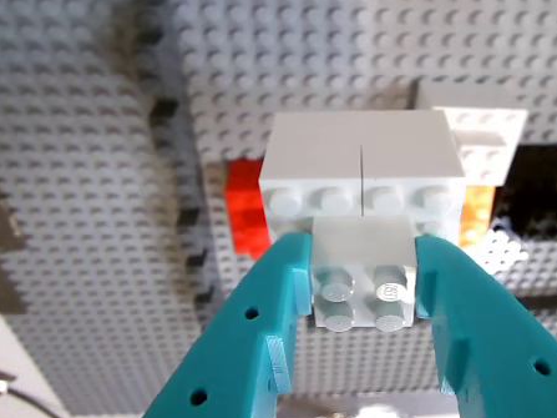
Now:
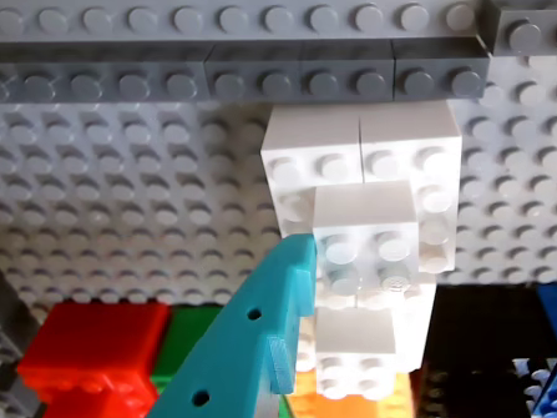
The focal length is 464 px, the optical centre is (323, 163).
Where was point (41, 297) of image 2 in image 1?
[219, 159]
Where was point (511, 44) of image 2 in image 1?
out of view
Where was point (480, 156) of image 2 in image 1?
[543, 40]
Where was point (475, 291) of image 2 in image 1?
[525, 148]
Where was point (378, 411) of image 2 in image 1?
[473, 214]
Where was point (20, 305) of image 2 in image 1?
[203, 164]
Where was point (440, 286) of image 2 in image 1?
hidden
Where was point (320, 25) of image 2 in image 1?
out of view
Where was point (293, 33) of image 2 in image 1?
out of view
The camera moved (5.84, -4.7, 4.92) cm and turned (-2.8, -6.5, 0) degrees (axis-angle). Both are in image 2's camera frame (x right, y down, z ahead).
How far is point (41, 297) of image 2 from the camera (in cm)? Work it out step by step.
Same point in image 1: (219, 159)
Lens distortion: too large to triangulate
Estimated depth ~ 13.0 cm
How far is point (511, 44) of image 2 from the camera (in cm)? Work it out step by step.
Same point in image 1: out of view, so can't triangulate
Estimated depth ~ 7.3 cm
